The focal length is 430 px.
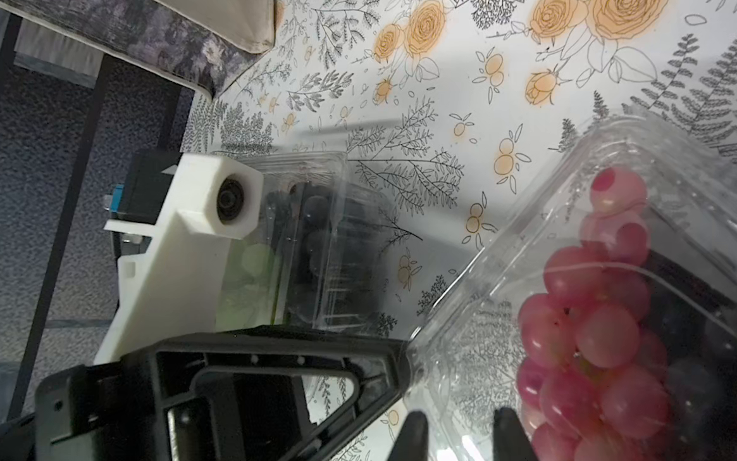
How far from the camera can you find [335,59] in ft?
1.240

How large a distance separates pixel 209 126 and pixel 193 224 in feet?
1.433

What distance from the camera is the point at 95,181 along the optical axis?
67.6cm

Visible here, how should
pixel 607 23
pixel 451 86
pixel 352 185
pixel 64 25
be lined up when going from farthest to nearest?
1. pixel 64 25
2. pixel 352 185
3. pixel 451 86
4. pixel 607 23

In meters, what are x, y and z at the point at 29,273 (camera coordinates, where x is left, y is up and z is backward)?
(0.425, -0.046, -0.656)

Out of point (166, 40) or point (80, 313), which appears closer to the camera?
point (166, 40)

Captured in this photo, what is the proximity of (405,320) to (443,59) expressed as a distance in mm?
162

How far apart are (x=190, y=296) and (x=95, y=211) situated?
0.569 m

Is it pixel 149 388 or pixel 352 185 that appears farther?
pixel 352 185

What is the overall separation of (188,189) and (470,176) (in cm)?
14.4

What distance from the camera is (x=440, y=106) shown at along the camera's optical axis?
27.1 cm

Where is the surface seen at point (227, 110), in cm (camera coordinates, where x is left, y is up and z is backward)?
(16.5, 13.8, -55.1)

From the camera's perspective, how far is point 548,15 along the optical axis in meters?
0.214

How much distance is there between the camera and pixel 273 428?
0.563 ft

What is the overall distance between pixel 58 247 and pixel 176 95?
247 mm

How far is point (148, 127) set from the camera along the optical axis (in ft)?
2.300

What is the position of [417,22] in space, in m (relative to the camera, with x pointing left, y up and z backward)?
(-0.037, 0.142, -0.300)

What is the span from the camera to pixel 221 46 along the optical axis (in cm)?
52.4

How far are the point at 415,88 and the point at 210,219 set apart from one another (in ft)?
0.546

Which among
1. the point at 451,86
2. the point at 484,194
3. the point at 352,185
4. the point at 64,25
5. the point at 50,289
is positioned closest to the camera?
the point at 484,194

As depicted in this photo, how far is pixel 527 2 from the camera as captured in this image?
0.740 feet

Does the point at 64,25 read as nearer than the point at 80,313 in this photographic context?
Yes

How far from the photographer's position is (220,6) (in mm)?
471
